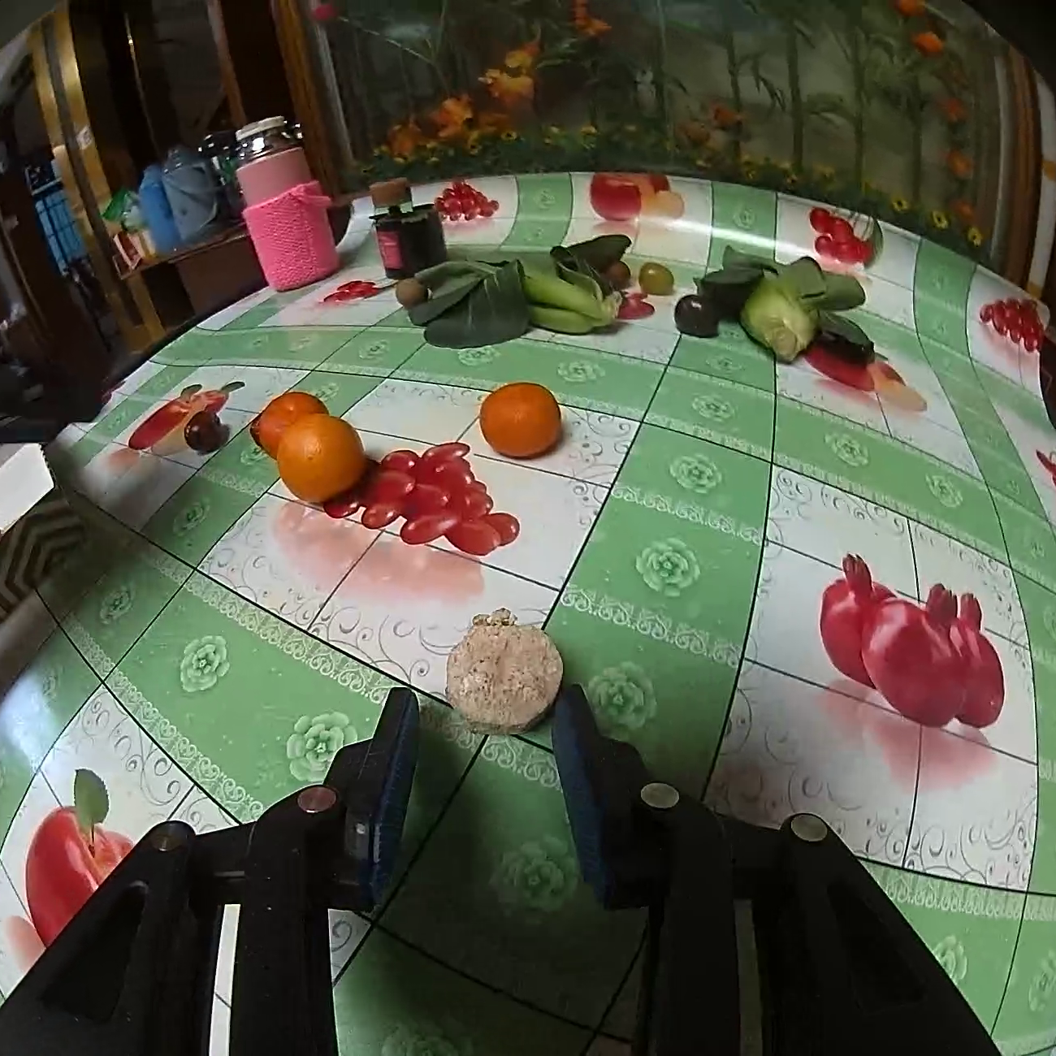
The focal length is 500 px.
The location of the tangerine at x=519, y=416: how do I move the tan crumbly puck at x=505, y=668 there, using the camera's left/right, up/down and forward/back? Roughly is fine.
right 1 cm, then up 8 cm, then forward 6 cm
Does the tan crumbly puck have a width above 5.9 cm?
no
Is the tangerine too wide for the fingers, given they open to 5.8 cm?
no
